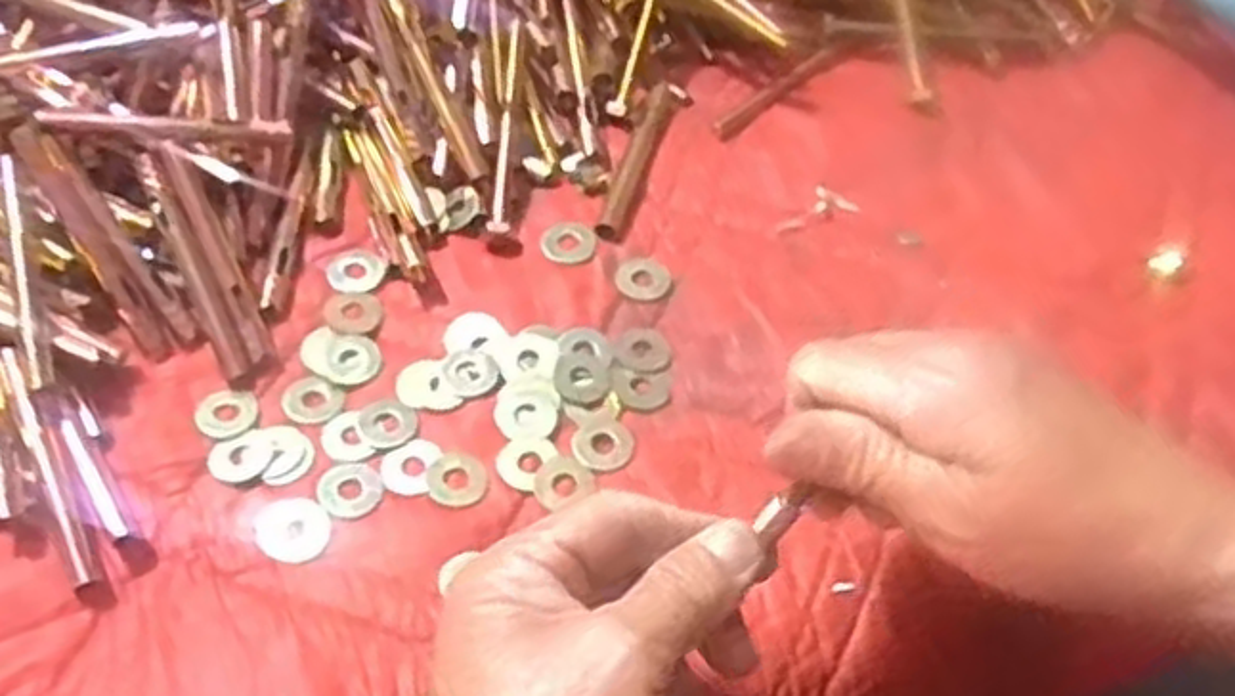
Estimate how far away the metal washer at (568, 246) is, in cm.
48.1
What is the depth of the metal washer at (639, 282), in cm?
47.4
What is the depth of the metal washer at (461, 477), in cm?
41.4
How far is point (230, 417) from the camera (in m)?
0.429
